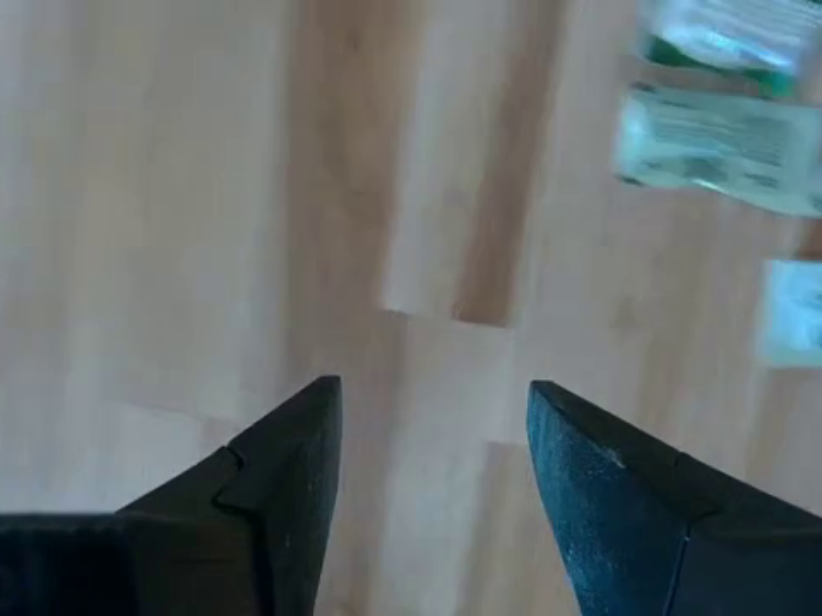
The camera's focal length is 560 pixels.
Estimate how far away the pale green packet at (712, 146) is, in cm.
17.9
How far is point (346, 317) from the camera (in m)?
0.191
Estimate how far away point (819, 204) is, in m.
0.177
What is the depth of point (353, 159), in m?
0.184
